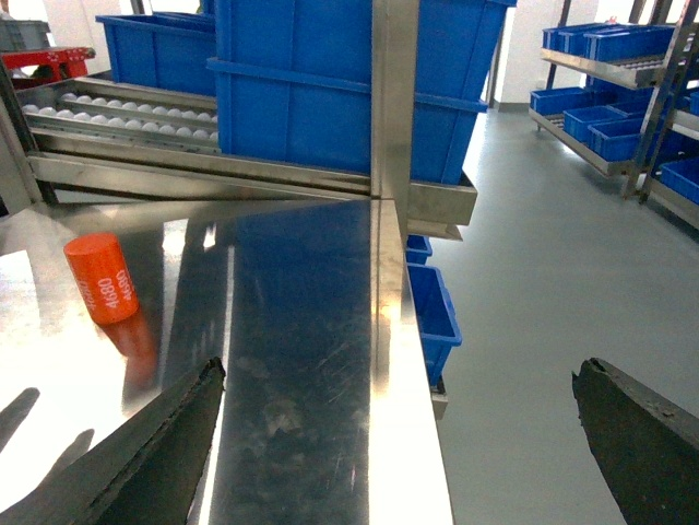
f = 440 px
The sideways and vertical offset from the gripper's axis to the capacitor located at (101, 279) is 26.1 cm left and 14.8 cm down.
